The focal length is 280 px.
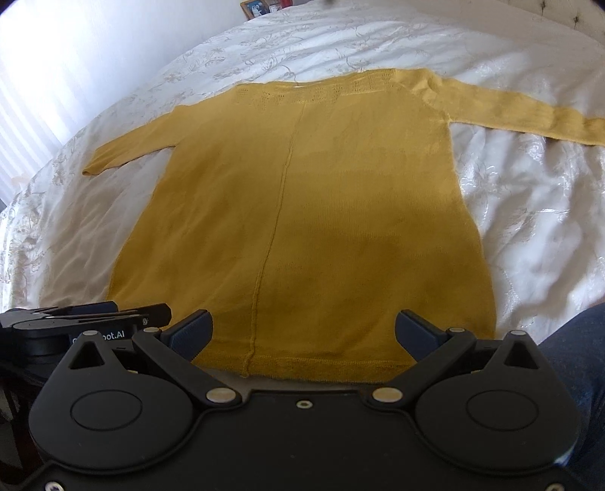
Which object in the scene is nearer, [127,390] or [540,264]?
[127,390]

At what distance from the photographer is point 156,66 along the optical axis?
114.2 centimetres

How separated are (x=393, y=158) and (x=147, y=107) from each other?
0.627m

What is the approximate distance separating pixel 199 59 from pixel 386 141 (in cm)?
69.5

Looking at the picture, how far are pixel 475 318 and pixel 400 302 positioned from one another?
60 mm

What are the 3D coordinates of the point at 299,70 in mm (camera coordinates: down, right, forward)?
(-339, -13, 463)

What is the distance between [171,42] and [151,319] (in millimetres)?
1648

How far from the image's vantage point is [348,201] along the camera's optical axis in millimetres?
261

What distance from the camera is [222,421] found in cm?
4.8

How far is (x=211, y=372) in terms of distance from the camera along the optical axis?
0.674 ft

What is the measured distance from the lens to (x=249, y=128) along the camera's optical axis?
1.247 feet

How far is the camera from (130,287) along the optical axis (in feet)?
0.882

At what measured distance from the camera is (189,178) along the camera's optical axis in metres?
0.346

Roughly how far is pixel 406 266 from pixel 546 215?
16.7 centimetres

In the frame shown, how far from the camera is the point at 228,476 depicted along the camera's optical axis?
0.034 metres

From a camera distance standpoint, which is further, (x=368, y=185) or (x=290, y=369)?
(x=368, y=185)

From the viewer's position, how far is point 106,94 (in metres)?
1.015

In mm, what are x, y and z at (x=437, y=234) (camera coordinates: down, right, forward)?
(-12, 111, 221)

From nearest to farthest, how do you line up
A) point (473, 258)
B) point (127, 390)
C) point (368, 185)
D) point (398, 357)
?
point (127, 390), point (398, 357), point (473, 258), point (368, 185)

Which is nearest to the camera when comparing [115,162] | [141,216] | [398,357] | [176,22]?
[398,357]

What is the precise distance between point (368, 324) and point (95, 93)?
1596 millimetres

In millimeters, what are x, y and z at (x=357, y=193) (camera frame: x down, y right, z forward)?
(-52, 49, 263)
